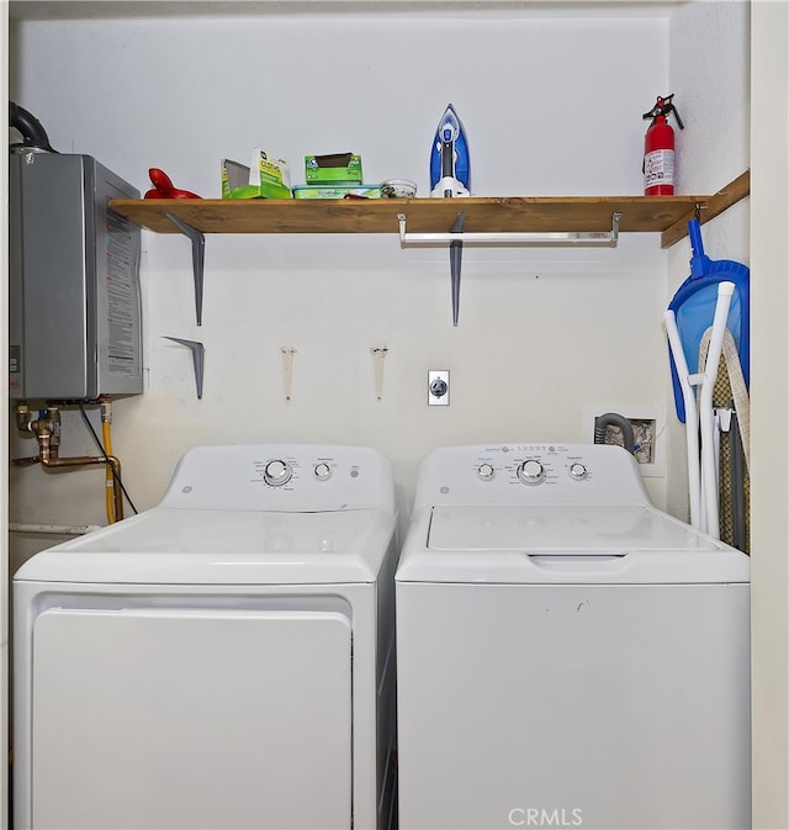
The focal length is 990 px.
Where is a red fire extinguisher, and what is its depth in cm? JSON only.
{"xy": [660, 149], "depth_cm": 323.5}
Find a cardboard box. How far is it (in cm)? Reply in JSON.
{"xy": [337, 191], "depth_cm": 318.2}
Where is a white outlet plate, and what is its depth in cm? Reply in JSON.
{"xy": [634, 416], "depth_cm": 344.6}
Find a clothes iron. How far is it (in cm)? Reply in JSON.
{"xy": [450, 158], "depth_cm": 322.6}
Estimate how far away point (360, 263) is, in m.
3.482
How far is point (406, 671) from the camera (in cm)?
245.4
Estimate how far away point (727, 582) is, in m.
2.451
